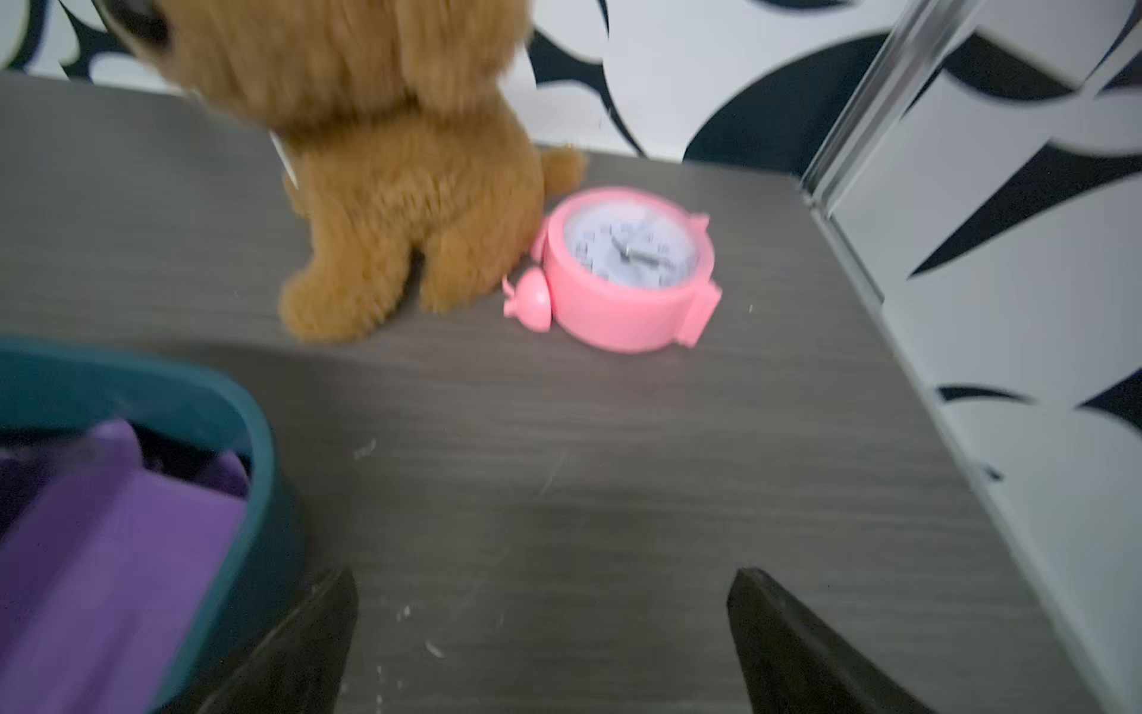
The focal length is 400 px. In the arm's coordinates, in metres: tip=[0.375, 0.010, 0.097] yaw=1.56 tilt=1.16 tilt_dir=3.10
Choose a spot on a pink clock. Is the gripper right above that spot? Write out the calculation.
Pink clock: at (630, 265)
Going straight down, the gripper lands at: (536, 639)
Gap right in the image ~ 0.048 m
Gap up in the image ~ 0.176 m
Image right, in the arm's axes = (cos(yaw), sin(yaw)) = (cos(1.56), sin(1.56)) = (0.011, 1.000)
Image up, in the arm's axes = (-sin(yaw), cos(yaw)) = (-1.000, 0.011)
Move = gap right * image right + gap up * image up = 0.048 * (0.011, 1.000) + 0.176 * (-1.000, 0.011) = (-0.175, 0.050) m
New position = tip + move = (0.375, 0.010) + (-0.175, 0.050) = (0.200, 0.060) m
Length of the move = sqrt((-0.175)**2 + 0.050**2) = 0.182 m
Lined up (within 0.02 m)? 0.182 >= 0.02, so no
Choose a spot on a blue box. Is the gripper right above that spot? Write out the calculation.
Blue box: at (203, 394)
Going straight down, the gripper lands at: (536, 639)
Gap right in the image ~ -0.123 m
Gap up in the image ~ 0.058 m
Image right, in the arm's axes = (cos(yaw), sin(yaw)) = (cos(1.56), sin(1.56)) = (0.011, 1.000)
Image up, in the arm's axes = (-sin(yaw), cos(yaw)) = (-1.000, 0.011)
Move = gap right * image right + gap up * image up = -0.123 * (0.011, 1.000) + 0.058 * (-1.000, 0.011) = (-0.059, -0.122) m
New position = tip + move = (0.375, 0.010) + (-0.059, -0.122) = (0.316, -0.112) m
Length of the move = sqrt((-0.059)**2 + (-0.122)**2) = 0.136 m
Lined up (within 0.02 m)? 0.136 >= 0.02, so no
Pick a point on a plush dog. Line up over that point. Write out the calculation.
Plush dog: at (395, 185)
Going straight down, the gripper lands at: (536, 639)
Gap right in the image ~ -0.079 m
Gap up in the image ~ 0.164 m
Image right, in the arm's axes = (cos(yaw), sin(yaw)) = (cos(1.56), sin(1.56)) = (0.011, 1.000)
Image up, in the arm's axes = (-sin(yaw), cos(yaw)) = (-1.000, 0.011)
Move = gap right * image right + gap up * image up = -0.079 * (0.011, 1.000) + 0.164 * (-1.000, 0.011) = (-0.165, -0.077) m
New position = tip + move = (0.375, 0.010) + (-0.165, -0.077) = (0.210, -0.067) m
Length of the move = sqrt((-0.165)**2 + (-0.077)**2) = 0.182 m
Already lined up (within 0.02 m)? 0.182 >= 0.02, so no
